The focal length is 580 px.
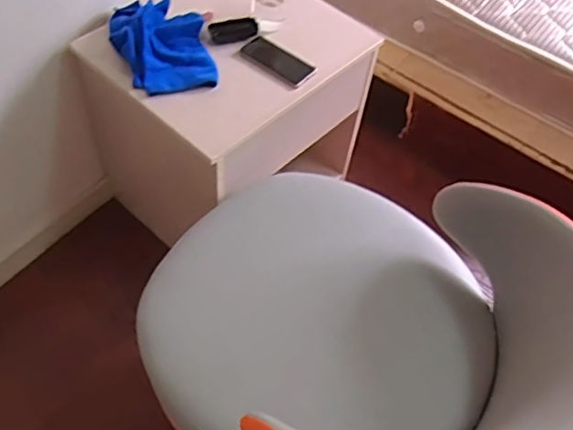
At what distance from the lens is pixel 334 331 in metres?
1.040

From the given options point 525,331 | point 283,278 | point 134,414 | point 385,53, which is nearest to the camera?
point 525,331

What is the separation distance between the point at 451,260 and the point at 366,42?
568 mm

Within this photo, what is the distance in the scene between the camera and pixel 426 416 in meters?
0.982

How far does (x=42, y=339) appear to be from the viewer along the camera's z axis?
58.29 inches

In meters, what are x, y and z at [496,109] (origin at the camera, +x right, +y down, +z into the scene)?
(0.608, -0.304, 1.696)

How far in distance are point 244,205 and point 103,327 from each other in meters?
0.606

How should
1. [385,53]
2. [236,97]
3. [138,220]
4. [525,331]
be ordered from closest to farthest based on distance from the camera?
1. [525,331]
2. [236,97]
3. [138,220]
4. [385,53]

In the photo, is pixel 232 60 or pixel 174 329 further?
pixel 232 60

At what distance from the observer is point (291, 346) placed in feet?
3.367

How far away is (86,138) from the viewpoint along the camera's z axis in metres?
1.472

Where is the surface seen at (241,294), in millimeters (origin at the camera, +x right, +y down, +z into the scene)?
(-81, 145, 1061)

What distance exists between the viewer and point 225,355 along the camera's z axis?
1.009 metres

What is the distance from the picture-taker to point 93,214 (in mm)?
1565

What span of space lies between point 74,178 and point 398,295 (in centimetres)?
88.3

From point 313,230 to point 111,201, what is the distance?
736mm

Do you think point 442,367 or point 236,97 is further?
point 236,97

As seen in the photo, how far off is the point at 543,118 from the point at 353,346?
1019 millimetres

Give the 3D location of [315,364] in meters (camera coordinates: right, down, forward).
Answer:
(0.051, 0.262, 1.015)

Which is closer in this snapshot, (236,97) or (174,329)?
(174,329)

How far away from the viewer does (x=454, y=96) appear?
5.654ft

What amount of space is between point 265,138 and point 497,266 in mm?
655

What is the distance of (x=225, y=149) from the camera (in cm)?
114.5
